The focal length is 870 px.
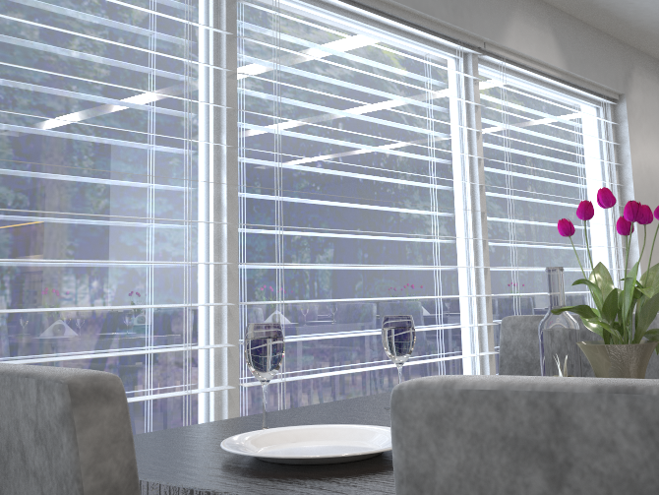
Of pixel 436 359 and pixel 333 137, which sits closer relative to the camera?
pixel 333 137

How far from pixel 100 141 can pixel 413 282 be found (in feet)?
5.82

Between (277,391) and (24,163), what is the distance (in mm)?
1315

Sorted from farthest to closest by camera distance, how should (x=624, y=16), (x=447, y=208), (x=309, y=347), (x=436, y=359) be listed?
(x=624, y=16) → (x=447, y=208) → (x=436, y=359) → (x=309, y=347)

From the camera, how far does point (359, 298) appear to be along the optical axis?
3654mm

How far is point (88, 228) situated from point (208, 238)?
0.50 m

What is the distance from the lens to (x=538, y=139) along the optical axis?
16.9ft

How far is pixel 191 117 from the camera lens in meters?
2.96

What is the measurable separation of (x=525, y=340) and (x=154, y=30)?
1.93m

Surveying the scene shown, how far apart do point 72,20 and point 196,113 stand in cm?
57

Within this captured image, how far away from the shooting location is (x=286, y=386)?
3.42m

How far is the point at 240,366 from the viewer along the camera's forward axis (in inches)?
128

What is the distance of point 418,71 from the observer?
424 cm

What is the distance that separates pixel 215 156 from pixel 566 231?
2258 mm

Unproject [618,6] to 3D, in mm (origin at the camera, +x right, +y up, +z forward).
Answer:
(1756, 1457, 5120)

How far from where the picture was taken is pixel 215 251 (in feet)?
10.3

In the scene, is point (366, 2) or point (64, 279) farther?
point (366, 2)

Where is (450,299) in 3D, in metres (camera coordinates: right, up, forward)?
(0.60, -0.25, 4.32)

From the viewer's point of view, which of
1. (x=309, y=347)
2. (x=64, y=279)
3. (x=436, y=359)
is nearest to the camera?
(x=64, y=279)

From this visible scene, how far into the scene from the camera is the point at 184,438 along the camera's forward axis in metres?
1.14

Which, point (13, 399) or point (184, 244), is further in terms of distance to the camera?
point (184, 244)

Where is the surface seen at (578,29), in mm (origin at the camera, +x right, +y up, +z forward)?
(1573, 1370, 5334)

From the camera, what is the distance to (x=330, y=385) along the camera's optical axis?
3614mm
